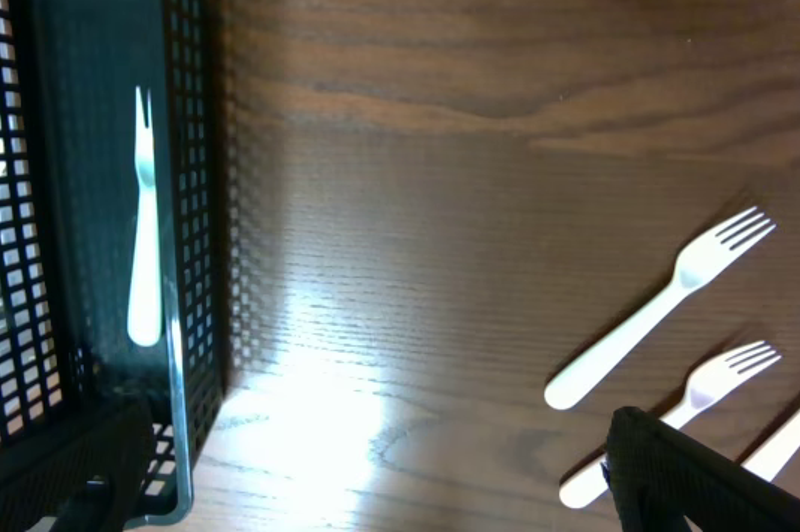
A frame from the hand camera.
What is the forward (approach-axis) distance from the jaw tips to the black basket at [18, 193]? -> The black basket at [18, 193]: 0.189 m.
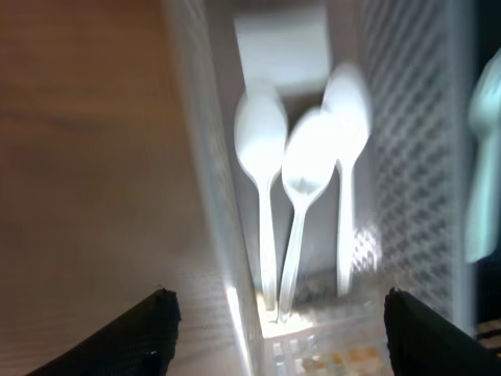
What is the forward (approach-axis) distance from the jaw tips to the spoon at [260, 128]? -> The spoon at [260, 128]: 0.172 m.
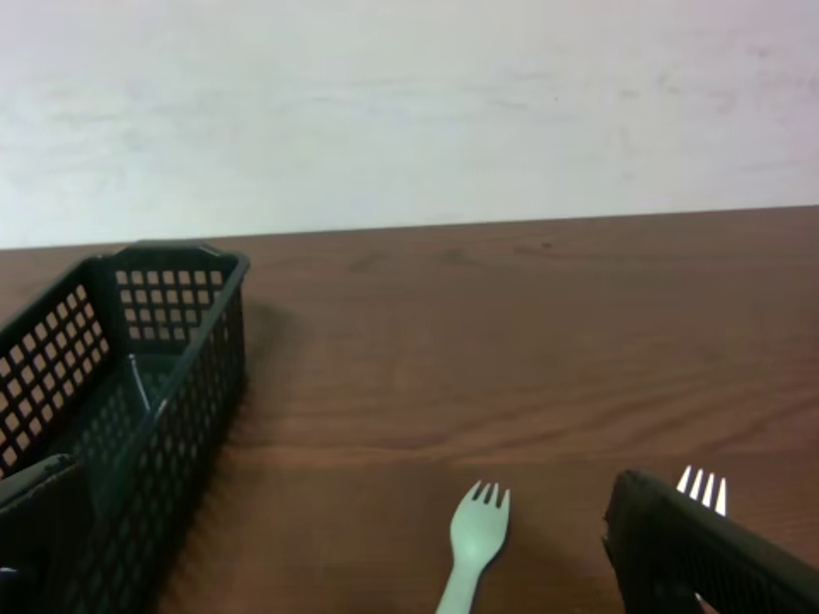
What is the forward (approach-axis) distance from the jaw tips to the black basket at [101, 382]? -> The black basket at [101, 382]: 0.264 m.
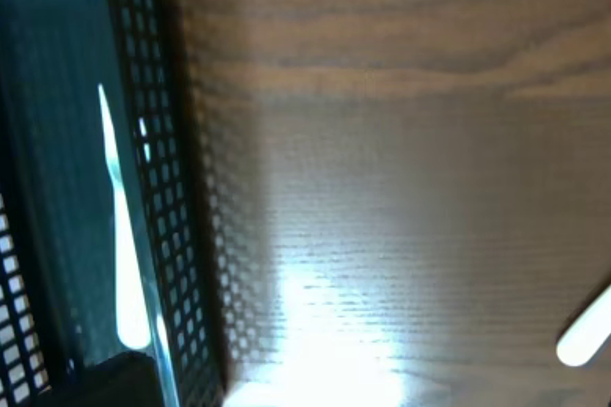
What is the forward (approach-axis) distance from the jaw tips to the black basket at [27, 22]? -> The black basket at [27, 22]: 0.223 m.
